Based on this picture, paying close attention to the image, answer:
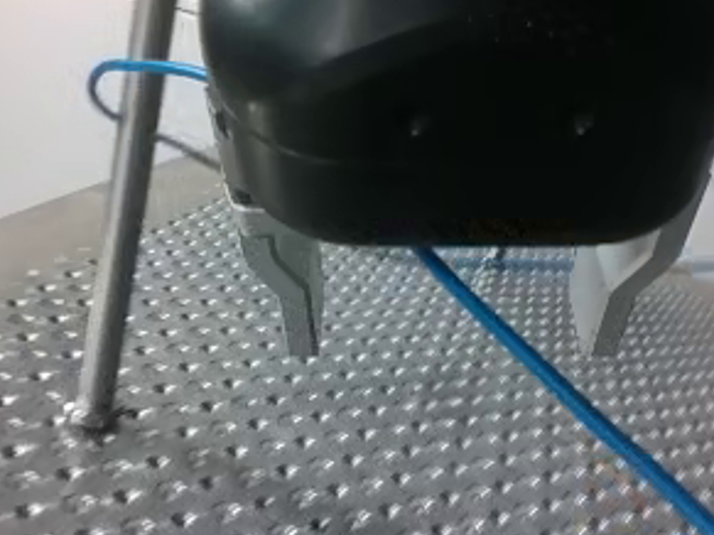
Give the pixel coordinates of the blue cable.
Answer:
(585, 411)

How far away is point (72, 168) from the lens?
1239 mm

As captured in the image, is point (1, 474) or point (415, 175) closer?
point (415, 175)

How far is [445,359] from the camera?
38.4 centimetres

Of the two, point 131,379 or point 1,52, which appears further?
point 1,52

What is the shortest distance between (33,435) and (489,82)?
22.9 cm

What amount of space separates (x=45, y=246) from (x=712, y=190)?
970mm

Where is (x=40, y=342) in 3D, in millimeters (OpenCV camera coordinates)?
(-126, 30, 305)

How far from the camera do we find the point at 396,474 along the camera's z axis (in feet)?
0.938

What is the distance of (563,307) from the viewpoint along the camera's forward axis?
0.501 metres

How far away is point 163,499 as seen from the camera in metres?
0.243

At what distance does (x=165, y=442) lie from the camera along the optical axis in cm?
26.8

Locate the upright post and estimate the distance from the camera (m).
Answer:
(121,229), 0.240 m

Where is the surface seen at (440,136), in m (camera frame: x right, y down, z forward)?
(0.009, -0.014, 0.081)

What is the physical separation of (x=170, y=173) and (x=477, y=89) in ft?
1.588

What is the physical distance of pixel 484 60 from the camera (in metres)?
0.075

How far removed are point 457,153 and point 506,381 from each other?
0.313 metres

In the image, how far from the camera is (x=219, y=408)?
29.7 cm

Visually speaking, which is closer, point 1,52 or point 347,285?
point 347,285
